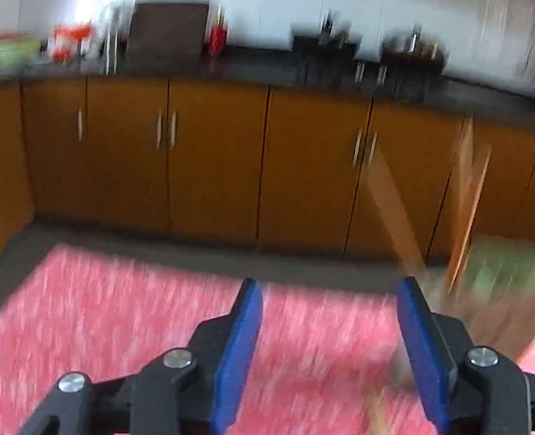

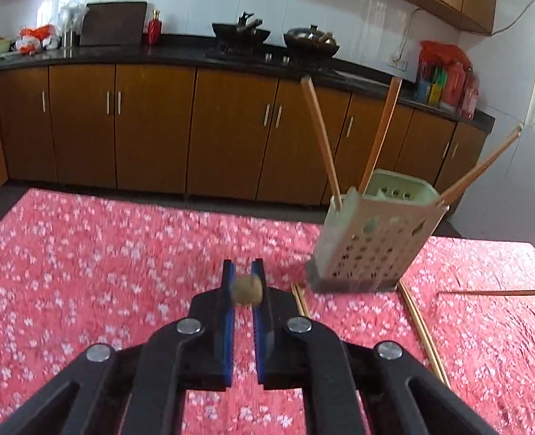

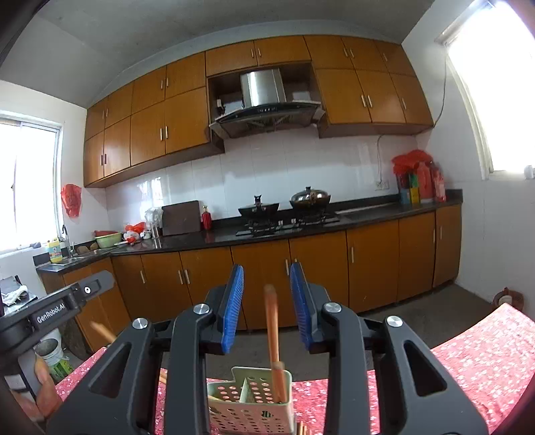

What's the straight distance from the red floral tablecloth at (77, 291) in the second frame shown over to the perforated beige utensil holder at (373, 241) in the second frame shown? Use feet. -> 1.1 ft
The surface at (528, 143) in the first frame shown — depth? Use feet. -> 4.1 ft
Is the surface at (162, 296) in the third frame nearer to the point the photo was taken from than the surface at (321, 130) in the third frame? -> yes
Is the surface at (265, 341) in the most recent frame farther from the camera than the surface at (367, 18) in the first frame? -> no
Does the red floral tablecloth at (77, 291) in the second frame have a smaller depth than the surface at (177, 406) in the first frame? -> no
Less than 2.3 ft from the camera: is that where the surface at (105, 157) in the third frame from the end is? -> no
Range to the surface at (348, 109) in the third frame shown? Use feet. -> 4.5 ft
